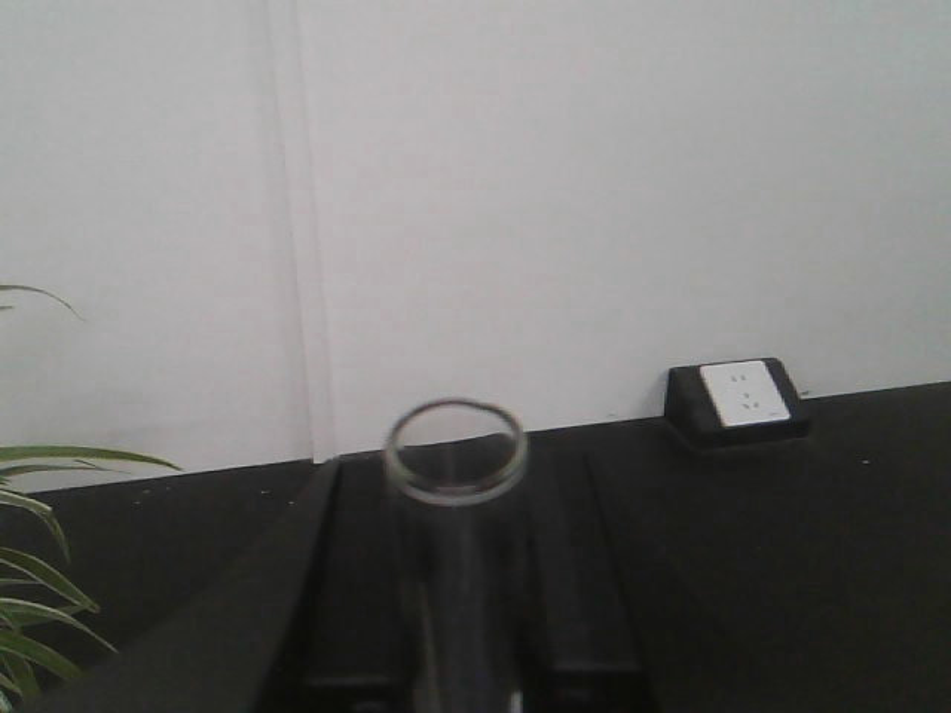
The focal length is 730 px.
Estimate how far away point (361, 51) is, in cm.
71.6
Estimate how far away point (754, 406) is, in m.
0.88
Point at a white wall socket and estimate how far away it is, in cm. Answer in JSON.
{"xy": [740, 386], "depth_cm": 89.5}
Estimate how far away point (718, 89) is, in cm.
80.4
